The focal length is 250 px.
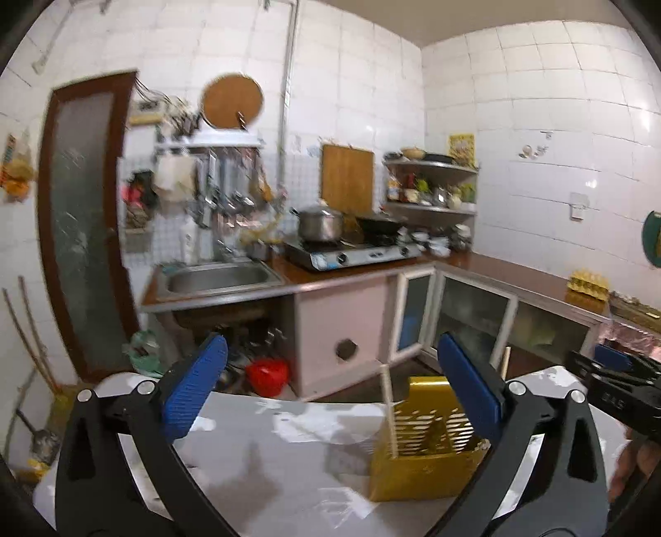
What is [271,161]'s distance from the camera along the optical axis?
1375 mm

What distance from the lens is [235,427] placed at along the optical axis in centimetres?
32.6

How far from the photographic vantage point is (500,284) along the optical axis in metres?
1.10

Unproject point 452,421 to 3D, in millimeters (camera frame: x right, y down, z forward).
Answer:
(155, 201, 251)

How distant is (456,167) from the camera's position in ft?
5.19

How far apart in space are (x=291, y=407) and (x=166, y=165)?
1.14 meters

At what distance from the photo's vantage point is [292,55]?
48.12 inches

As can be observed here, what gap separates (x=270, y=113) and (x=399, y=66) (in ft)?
4.37

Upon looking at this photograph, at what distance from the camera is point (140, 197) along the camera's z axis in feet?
3.23

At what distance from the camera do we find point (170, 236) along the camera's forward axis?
1.18 m

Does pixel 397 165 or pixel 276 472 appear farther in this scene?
pixel 397 165

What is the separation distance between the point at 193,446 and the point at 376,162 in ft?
6.25

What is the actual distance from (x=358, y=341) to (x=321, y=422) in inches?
40.40

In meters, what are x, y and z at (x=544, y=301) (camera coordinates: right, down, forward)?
(1.012, 0.182, 0.885)

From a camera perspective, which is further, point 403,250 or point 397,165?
point 397,165

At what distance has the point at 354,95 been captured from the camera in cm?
154.4

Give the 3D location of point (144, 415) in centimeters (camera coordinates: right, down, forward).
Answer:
(-5.5, 4.5, 5.0)

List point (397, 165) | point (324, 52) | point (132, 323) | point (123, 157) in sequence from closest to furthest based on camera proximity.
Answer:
point (123, 157), point (132, 323), point (324, 52), point (397, 165)

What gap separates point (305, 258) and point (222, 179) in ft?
2.05

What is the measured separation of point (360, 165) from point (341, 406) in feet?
5.23

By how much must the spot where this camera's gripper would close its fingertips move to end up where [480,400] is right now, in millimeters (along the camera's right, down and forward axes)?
(51, 12, -64)

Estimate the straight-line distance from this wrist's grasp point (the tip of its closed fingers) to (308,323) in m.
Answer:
1.01

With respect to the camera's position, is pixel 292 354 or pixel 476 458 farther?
pixel 292 354

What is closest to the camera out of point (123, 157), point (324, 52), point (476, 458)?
point (476, 458)

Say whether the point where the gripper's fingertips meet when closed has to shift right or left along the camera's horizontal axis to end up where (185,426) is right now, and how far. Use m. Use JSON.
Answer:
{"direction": "left", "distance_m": 0.051}

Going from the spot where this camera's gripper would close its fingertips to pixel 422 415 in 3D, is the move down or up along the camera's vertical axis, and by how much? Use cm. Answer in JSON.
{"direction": "down", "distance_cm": 14.7}

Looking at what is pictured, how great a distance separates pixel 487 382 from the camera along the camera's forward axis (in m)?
0.07
